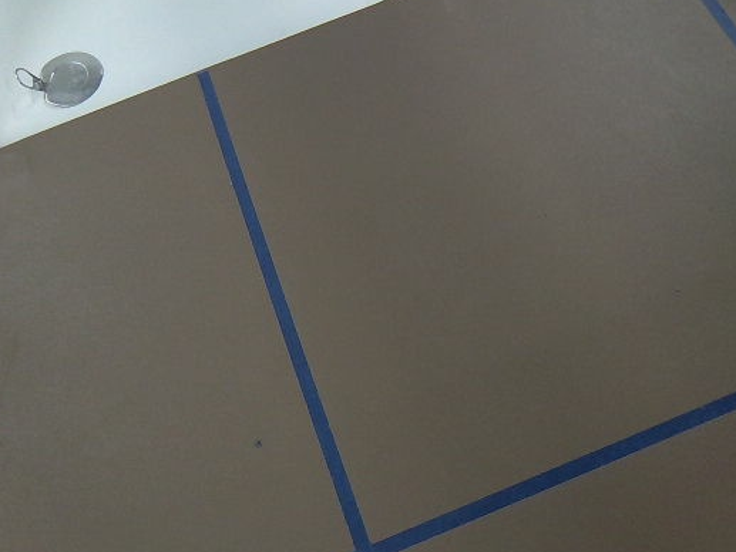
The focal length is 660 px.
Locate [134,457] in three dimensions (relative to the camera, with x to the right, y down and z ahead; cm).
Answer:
(-15.9, 12.4, 45.9)

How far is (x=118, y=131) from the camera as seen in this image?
21.63 inches

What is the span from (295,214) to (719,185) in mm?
310

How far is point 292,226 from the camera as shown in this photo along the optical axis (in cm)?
50.0

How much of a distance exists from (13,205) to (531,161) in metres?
0.408

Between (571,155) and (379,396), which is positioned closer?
(379,396)

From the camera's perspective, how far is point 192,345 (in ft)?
1.574

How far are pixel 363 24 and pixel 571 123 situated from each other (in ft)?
0.626

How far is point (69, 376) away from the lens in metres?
0.485

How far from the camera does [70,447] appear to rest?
0.467 metres

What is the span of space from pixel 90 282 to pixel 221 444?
164mm

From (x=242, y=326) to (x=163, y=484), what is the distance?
4.64 inches

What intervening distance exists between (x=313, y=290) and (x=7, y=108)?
0.434m

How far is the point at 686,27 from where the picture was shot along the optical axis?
0.509 metres

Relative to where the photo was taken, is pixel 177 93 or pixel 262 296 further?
pixel 177 93

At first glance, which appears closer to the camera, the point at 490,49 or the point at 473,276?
the point at 473,276

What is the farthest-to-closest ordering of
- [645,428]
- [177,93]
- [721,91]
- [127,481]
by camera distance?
[177,93]
[721,91]
[127,481]
[645,428]

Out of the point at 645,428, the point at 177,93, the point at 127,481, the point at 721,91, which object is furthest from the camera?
the point at 177,93

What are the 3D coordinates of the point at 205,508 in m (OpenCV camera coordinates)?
(-0.107, 0.154, 0.440)

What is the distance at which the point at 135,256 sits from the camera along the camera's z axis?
0.510 m

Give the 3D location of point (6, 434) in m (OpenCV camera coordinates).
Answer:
(-0.255, 0.112, 0.477)

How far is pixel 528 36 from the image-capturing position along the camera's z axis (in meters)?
0.526

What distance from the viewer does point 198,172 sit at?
52.6 centimetres
